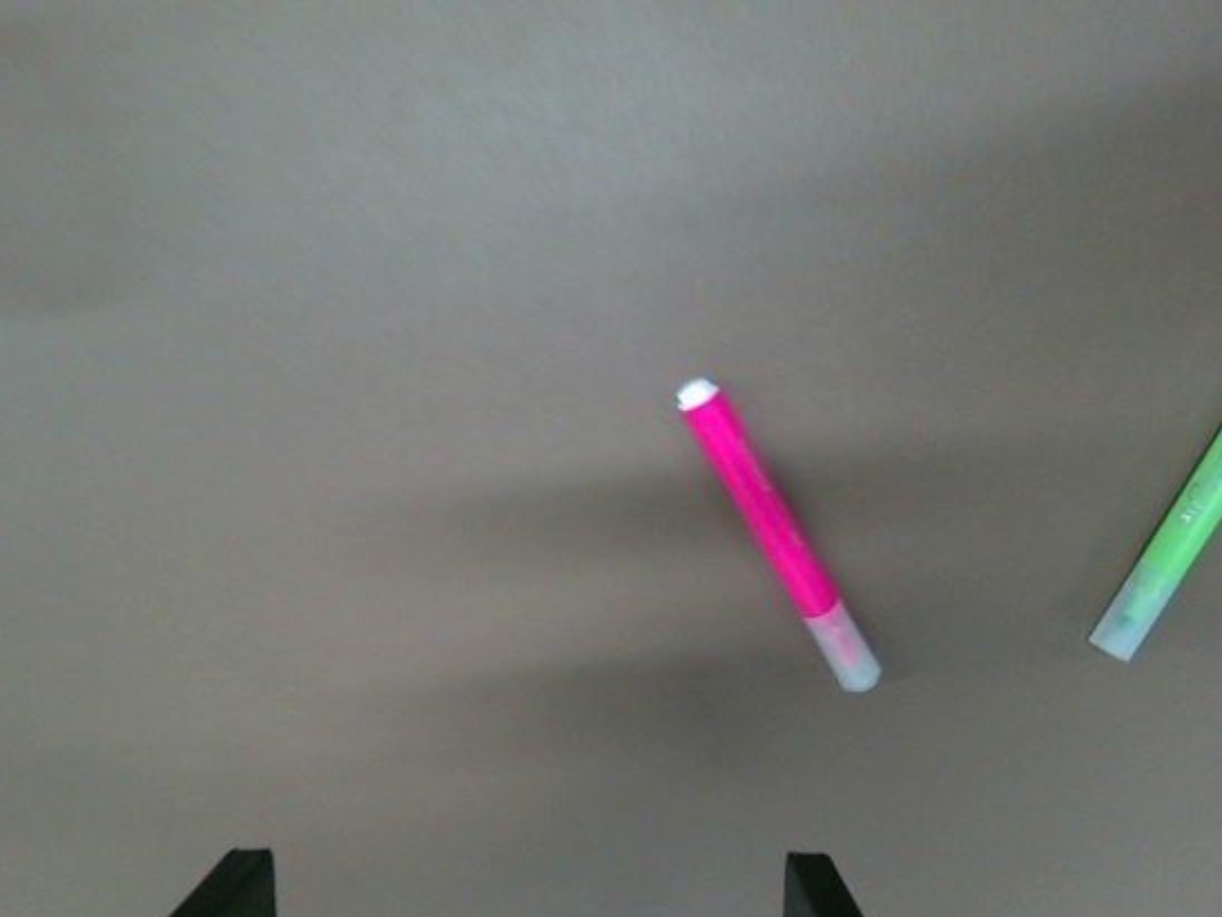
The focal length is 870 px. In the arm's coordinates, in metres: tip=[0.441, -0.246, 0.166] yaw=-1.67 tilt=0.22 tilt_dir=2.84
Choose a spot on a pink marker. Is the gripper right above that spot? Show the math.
Pink marker: pixel (710, 418)
Going straight down, the gripper lands at: (577, 576)
Error right in the picture ≈ 0.047 m
Error up in the picture ≈ 0.059 m
Picture right, in the arm's axes = (cos(yaw), sin(yaw)) = (cos(-1.67), sin(-1.67)) = (-0.099, -0.995)
Picture up, in the arm's axes = (-sin(yaw), cos(yaw)) = (0.995, -0.099)
Move = error right × picture right + error up × picture up = 0.047 × (-0.099, -0.995) + 0.059 × (0.995, -0.099) = (0.054, -0.053) m
Goal = tip + move = (0.441, -0.246) + (0.054, -0.053) = (0.495, -0.299) m
Length of the move = √(0.054² + (-0.053)²) = 0.076 m
Lined up (within 0.02 m)? 0.076 ≥ 0.02, so no
